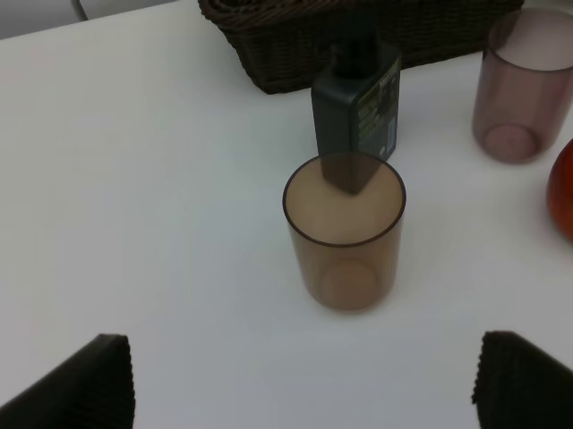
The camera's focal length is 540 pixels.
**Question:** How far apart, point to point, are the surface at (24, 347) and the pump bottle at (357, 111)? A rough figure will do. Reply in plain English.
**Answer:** The direct distance between the surface at (24, 347) and the pump bottle at (357, 111) works out to 29 cm.

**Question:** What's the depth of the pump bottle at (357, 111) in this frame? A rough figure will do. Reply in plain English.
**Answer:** The camera is separated from the pump bottle at (357, 111) by 37 cm.

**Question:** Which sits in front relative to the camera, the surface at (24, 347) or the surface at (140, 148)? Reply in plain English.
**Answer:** In this photo, of the surface at (24, 347) and the surface at (140, 148), the one closer to the camera is the surface at (24, 347).

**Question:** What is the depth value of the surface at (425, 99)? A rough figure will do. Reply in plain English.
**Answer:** The z-distance from the camera to the surface at (425, 99) is 49 cm.

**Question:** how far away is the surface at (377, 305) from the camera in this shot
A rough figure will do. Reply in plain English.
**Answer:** The distance between the camera and the surface at (377, 305) comes out to 38 cm.

